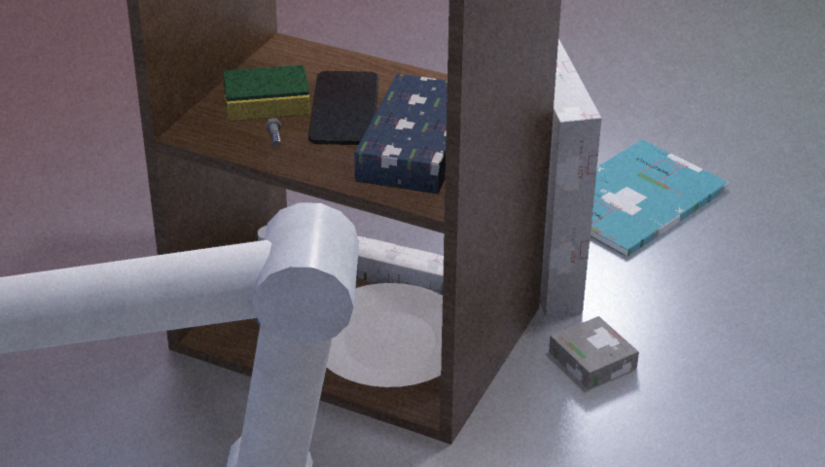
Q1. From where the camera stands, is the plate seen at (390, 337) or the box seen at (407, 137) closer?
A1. The box sits closer.

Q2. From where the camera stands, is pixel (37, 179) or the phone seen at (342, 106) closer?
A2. The phone seen at (342, 106) sits closer.

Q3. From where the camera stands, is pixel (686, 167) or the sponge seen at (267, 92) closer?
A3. The sponge seen at (267, 92) sits closer.

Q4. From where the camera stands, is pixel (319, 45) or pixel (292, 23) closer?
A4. Pixel (319, 45) sits closer.

